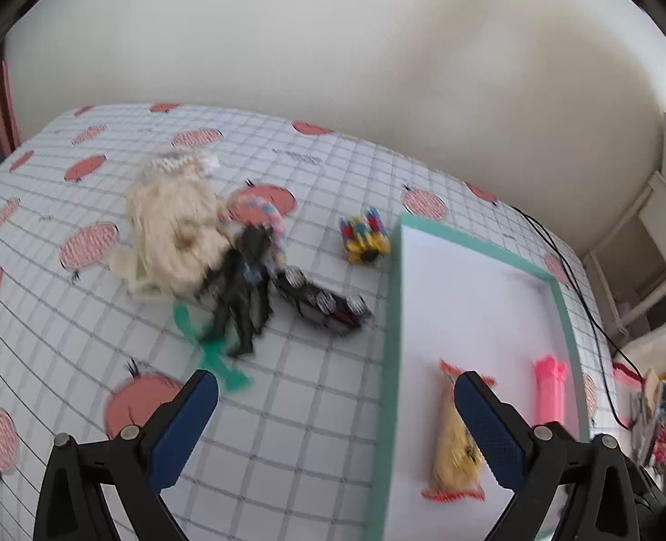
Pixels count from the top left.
Input: Which is farther from the spot the photo was taken from, the surface at (441,347) or the surface at (176,212)?
Output: the surface at (441,347)
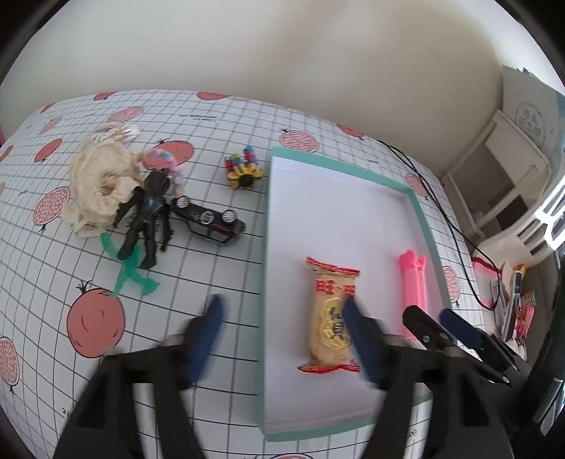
Input: Which is farther from the spot the photo was taken from, the surface at (204,398) or the surface at (405,269)?
Output: the surface at (405,269)
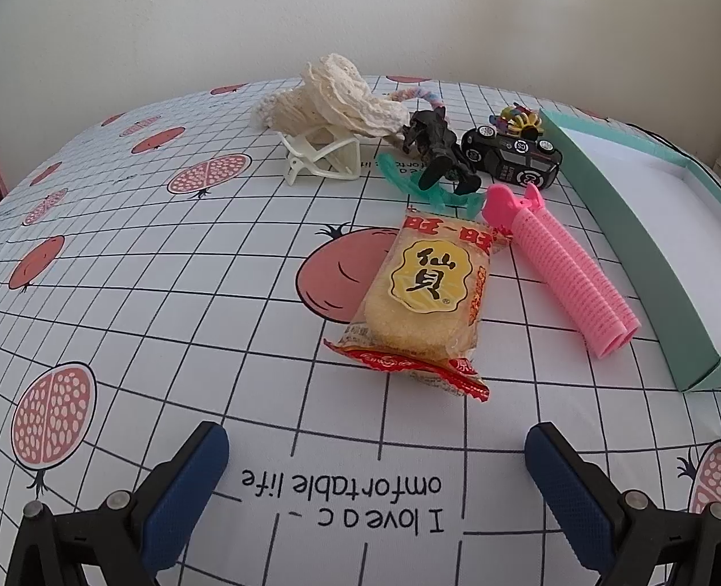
Input: Which is farther from the spot the photo was taken from, the surface at (269,350) or the surface at (376,125)?
Output: the surface at (376,125)
